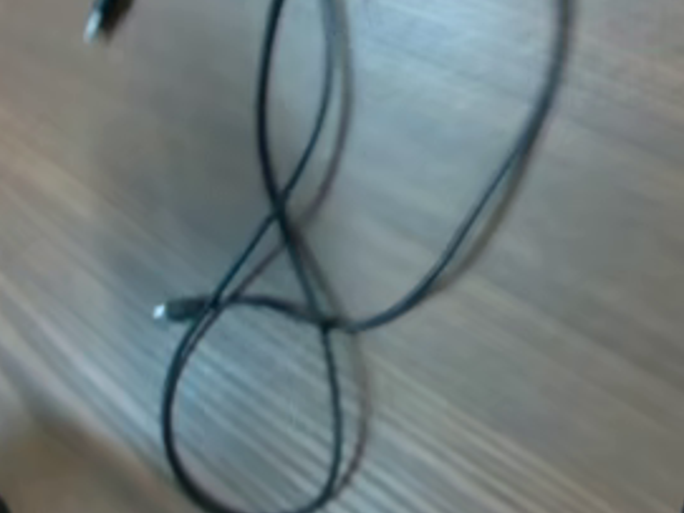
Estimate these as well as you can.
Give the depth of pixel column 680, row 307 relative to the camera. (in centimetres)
26.2 cm.

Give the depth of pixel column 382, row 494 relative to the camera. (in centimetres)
32.9 cm.

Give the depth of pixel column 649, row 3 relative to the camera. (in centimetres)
26.5 cm.

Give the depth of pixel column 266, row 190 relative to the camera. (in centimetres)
35.9 cm.

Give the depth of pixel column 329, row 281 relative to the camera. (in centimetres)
34.0 cm.

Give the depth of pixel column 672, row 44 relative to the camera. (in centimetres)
26.2 cm.

